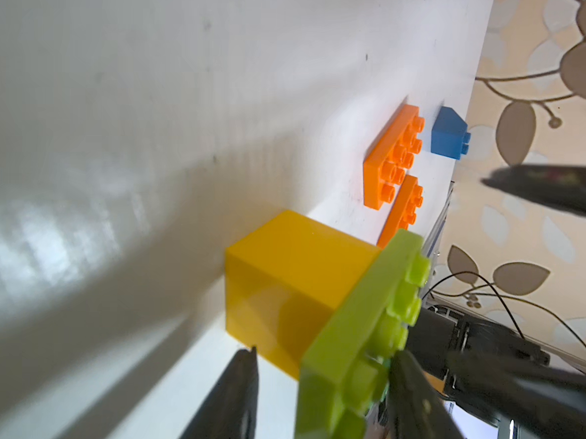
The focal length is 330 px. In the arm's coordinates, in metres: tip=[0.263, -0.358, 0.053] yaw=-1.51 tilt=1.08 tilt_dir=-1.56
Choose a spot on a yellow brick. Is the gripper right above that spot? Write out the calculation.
Yellow brick: pixel (296, 265)
Where the gripper would land: (289, 348)
Offset right in the image ≈ 0.008 m
Offset up in the image ≈ 0.023 m
Image right, in the arm's axes = (cos(yaw), sin(yaw)) = (cos(-1.51), sin(-1.51)) = (0.061, -0.998)
Image up, in the arm's axes = (-sin(yaw), cos(yaw)) = (0.998, 0.061)
Move = offset right × image right + offset up × image up = 0.008 × (0.061, -0.998) + 0.023 × (0.998, 0.061) = (0.023, -0.007) m
Goal = tip + move = (0.263, -0.358) + (0.023, -0.007) = (0.286, -0.365) m
Length of the move = √(0.023² + (-0.007)²) = 0.024 m
Lined up (within 0.02 m)? 0.024 ≥ 0.02, so no
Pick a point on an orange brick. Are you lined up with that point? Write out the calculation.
Orange brick: pixel (389, 160)
Where the gripper would land: (289, 348)
Offset right in the image ≈ 0.115 m
Offset up in the image ≈ 0.006 m
Image right, in the arm's axes = (cos(yaw), sin(yaw)) = (cos(-1.51), sin(-1.51)) = (0.061, -0.998)
Image up, in the arm's axes = (-sin(yaw), cos(yaw)) = (0.998, 0.061)
Move = offset right × image right + offset up × image up = 0.115 × (0.061, -0.998) + 0.006 × (0.998, 0.061) = (0.013, -0.114) m
Goal = tip + move = (0.263, -0.358) + (0.013, -0.114) = (0.276, -0.472) m
Length of the move = √(0.013² + (-0.114)²) = 0.115 m
Lined up (within 0.02 m)? 0.115 ≥ 0.02, so no
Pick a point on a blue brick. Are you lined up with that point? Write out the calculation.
Blue brick: pixel (449, 131)
Where the gripper would land: (289, 348)
Offset right in the image ≈ 0.259 m
Offset up in the image ≈ -0.026 m, after correcting for the viewing angle (in raw pixels, the point is above the landing spot)
Image right, in the arm's axes = (cos(yaw), sin(yaw)) = (cos(-1.51), sin(-1.51)) = (0.061, -0.998)
Image up, in the arm's axes = (-sin(yaw), cos(yaw)) = (0.998, 0.061)
Move = offset right × image right + offset up × image up = 0.259 × (0.061, -0.998) + (-0.026) × (0.998, 0.061) = (-0.010, -0.260) m
Goal = tip + move = (0.263, -0.358) + (-0.010, -0.260) = (0.253, -0.618) m
Length of the move = √((-0.010)² + (-0.260)²) = 0.260 m
Lined up (within 0.02 m)? 0.260 ≥ 0.02, so no
